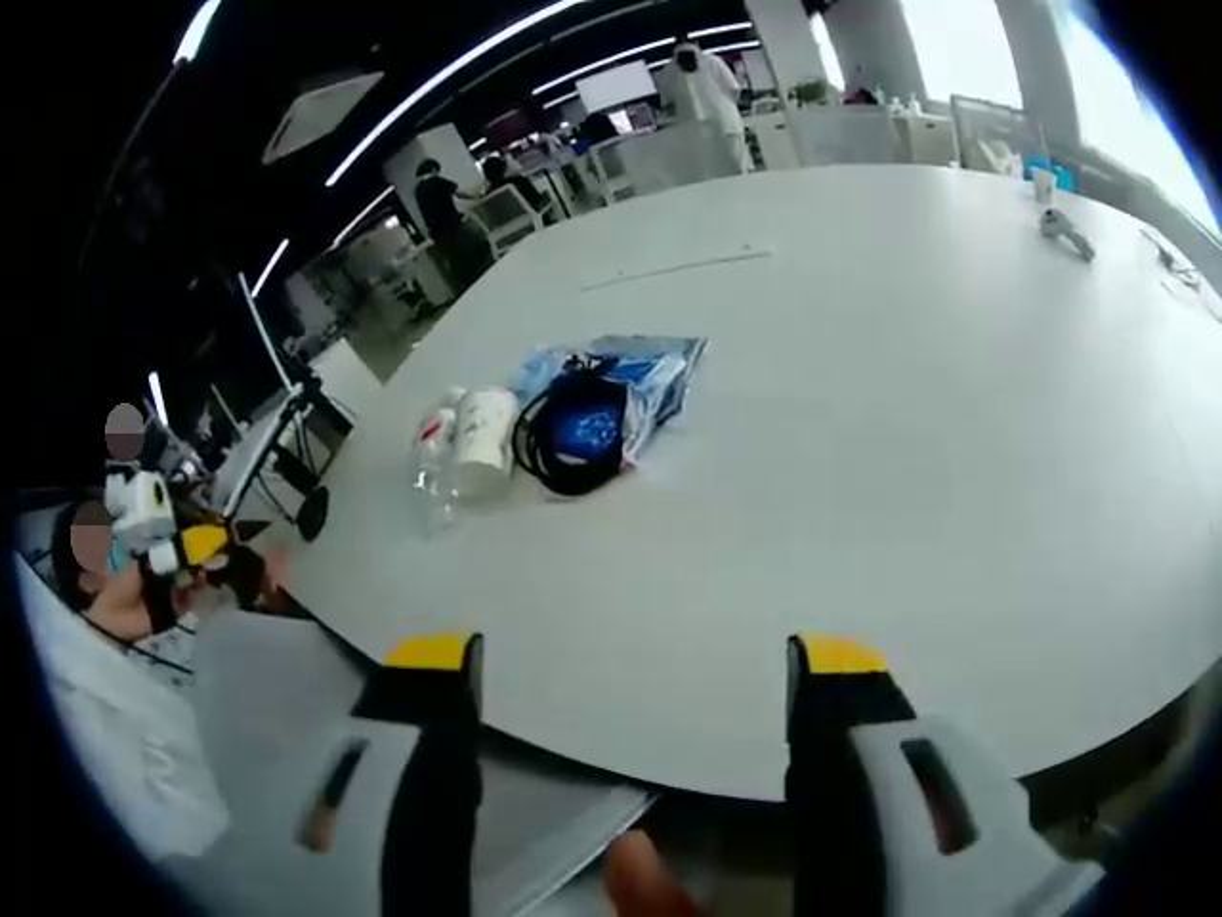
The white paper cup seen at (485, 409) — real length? approx. 10.1 cm
